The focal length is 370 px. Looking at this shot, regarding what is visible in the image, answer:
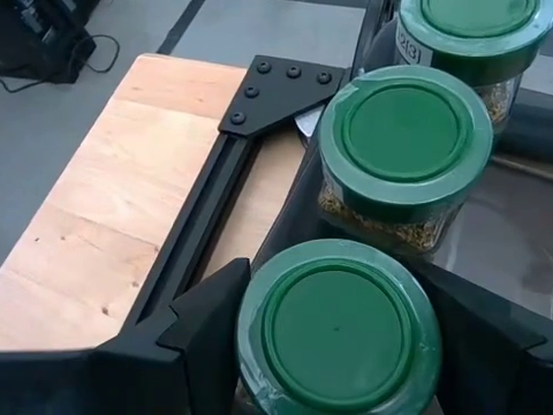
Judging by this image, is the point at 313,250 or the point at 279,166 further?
the point at 279,166

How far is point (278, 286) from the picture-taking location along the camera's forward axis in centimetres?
8.0

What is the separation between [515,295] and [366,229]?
112mm

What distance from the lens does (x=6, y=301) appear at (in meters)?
0.23

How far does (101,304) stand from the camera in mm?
217

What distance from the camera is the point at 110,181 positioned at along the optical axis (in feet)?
0.83

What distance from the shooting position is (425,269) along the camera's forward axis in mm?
93

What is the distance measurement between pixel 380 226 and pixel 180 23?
1789 millimetres

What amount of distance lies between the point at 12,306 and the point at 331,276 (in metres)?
0.23

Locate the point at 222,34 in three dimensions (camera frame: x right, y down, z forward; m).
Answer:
(-0.221, -0.718, 1.551)

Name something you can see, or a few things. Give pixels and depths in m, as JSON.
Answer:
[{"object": "green-lidded jar", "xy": [335, 329], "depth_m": 0.076}, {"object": "black frame rail", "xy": [203, 219], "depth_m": 0.206}]

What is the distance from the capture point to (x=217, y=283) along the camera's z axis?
3.33 inches

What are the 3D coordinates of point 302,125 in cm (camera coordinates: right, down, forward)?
(1.5, -4.8, 21.7)

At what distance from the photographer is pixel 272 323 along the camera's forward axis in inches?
3.03

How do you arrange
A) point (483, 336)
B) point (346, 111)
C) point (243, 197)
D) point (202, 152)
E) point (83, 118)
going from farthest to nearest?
point (83, 118)
point (202, 152)
point (243, 197)
point (346, 111)
point (483, 336)

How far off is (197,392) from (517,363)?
0.06 metres

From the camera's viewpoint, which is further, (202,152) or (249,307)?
(202,152)

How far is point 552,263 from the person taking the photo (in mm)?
175
